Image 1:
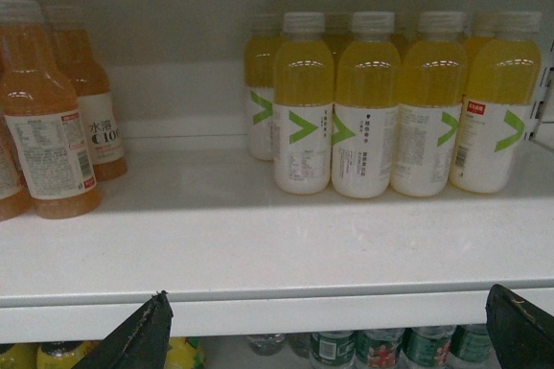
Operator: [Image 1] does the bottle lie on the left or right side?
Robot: right
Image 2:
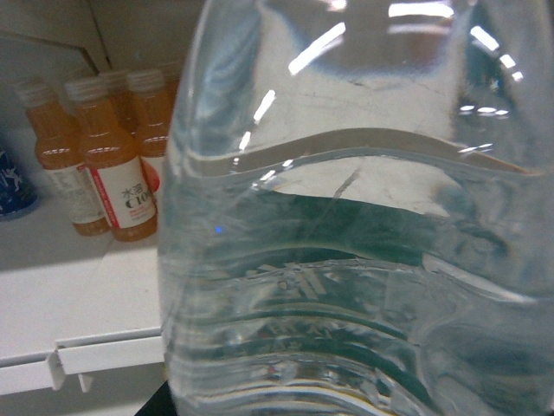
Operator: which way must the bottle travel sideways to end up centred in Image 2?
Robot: right
